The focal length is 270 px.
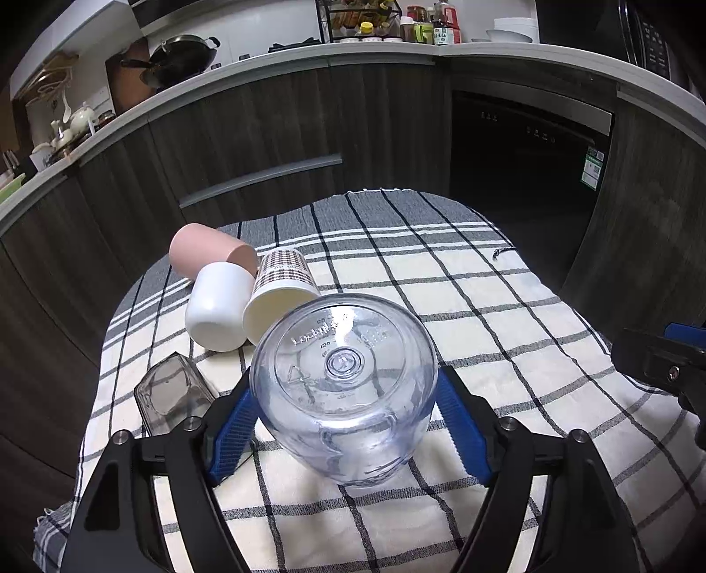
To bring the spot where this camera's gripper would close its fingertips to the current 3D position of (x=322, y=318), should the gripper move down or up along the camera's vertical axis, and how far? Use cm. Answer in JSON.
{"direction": "up", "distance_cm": 2.8}

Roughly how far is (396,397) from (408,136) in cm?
96.1

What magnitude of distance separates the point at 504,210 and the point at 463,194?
0.23 m

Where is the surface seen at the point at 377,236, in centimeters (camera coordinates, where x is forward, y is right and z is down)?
(34.8, 3.7, -8.2)

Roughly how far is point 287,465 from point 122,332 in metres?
0.30

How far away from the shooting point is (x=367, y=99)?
68.8 cm

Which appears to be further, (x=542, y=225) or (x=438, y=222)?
(x=542, y=225)

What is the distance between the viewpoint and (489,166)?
671mm

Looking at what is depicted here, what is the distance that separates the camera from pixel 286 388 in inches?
3.20

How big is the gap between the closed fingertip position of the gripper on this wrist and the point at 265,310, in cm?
10.2

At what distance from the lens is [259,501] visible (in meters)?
0.14

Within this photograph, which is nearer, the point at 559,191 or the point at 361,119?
the point at 559,191

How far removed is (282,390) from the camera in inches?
3.18

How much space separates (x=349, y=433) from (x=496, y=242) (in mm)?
336

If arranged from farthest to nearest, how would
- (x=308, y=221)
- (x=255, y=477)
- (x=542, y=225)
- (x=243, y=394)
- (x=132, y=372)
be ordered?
(x=542, y=225), (x=308, y=221), (x=132, y=372), (x=255, y=477), (x=243, y=394)

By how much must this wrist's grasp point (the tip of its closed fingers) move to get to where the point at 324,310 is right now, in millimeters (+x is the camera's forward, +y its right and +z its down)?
(-28, -9, -31)

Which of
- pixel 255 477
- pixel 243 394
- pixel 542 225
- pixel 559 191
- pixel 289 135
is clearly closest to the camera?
pixel 243 394

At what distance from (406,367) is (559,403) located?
188 millimetres

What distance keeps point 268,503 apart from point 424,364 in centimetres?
16.0

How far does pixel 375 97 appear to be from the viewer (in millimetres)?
687

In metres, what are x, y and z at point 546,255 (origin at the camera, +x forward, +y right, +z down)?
(0.561, 0.515, -0.113)

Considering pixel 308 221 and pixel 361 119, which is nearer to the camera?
pixel 308 221

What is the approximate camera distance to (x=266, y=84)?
58.5cm

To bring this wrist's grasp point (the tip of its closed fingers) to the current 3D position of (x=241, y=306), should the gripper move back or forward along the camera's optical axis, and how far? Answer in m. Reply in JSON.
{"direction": "forward", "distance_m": 0.092}

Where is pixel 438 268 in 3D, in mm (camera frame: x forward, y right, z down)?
(295, 102, -35)

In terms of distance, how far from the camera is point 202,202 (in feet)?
2.61

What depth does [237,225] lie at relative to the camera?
42.6 cm
